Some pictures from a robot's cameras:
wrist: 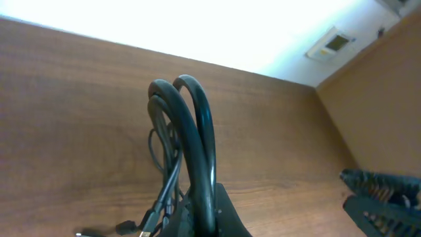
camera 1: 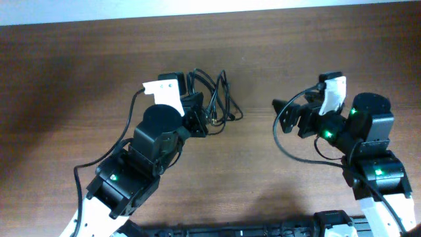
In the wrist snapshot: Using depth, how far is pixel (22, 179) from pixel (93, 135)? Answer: 120mm.
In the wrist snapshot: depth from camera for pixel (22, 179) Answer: 323mm.
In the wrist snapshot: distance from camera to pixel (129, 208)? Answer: 369mm.
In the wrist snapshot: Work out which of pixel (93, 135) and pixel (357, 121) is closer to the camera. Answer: Pixel (93, 135).
